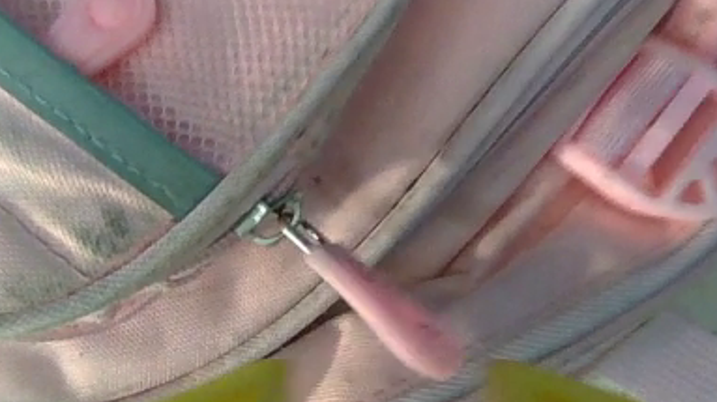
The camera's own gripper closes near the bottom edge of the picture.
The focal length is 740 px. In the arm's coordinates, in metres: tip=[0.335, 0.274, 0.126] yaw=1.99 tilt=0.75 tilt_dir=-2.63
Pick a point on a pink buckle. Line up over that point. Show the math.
Pink buckle: pixel (676, 148)
Where the gripper would land: (410, 381)
Offset right in the image ≈ 0.055 m
Offset up in the image ≈ 0.045 m
Image right, in the arm's axes = (cos(yaw), sin(yaw)) = (cos(1.99), sin(1.99)) = (-0.407, 0.913)
Image up, in the arm's axes = (-sin(yaw), cos(yaw)) = (-0.913, -0.407)
Move = offset right × image right + offset up × image up = 0.055 × (-0.407, 0.913) + 0.045 × (-0.913, -0.407) = (-0.063, 0.032) m
New position = tip + move = (0.335, 0.274) + (-0.063, 0.032) = (0.272, 0.306) m
Distance to move = √((-0.063)² + 0.032²) = 0.071 m
Lined up already (within 0.02 m)? 0.071 ≥ 0.02, so no
